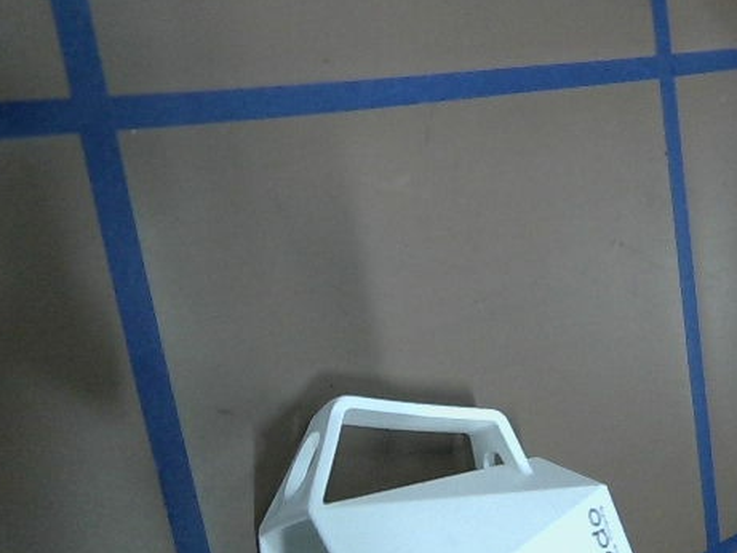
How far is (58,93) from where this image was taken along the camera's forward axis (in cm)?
21.6

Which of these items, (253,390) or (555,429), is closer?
(253,390)

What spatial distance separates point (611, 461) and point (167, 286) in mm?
206

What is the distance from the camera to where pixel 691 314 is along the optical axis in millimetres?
338

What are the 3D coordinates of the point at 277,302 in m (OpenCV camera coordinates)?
(-0.030, 0.009, 0.247)

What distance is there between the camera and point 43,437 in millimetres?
217

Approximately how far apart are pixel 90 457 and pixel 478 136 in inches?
6.84

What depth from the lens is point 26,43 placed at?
212mm

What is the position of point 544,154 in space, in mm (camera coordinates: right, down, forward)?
(70, -49, 295)

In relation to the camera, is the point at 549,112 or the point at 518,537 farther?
the point at 549,112

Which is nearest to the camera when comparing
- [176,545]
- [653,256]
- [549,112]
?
[176,545]

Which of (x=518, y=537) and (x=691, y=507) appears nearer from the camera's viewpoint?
(x=518, y=537)

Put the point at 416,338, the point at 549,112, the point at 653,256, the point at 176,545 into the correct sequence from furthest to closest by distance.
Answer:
the point at 653,256
the point at 549,112
the point at 416,338
the point at 176,545

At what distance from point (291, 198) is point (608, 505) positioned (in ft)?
0.47

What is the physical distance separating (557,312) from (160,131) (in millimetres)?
168

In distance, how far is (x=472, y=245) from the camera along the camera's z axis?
281 mm

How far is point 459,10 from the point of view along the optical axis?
0.902 feet

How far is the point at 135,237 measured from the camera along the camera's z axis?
0.23 metres

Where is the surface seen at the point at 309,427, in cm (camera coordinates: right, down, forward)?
(-2.0, 5.1, 25.1)

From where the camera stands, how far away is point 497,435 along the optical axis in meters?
0.26

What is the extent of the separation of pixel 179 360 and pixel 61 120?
7.7 cm

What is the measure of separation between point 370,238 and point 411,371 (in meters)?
0.05

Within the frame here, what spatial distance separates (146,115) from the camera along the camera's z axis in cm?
22.7
